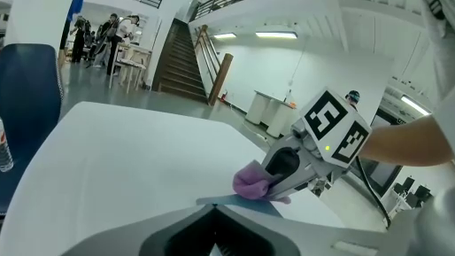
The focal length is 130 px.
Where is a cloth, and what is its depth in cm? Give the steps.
Location: (253, 180)
Endpoints: (244, 197), (260, 164)
Apparent size = √((260 - 244)² + (197 - 164)²) = 37 px
Actual size ≈ 6.0 cm
Distance = focal length × actual size / apparent size = 130 × 6.0 / 37 = 21.1 cm
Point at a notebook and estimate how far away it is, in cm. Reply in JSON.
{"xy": [240, 202], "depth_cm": 21.8}
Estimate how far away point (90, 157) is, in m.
0.18
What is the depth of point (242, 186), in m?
0.21
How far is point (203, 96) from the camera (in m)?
3.09
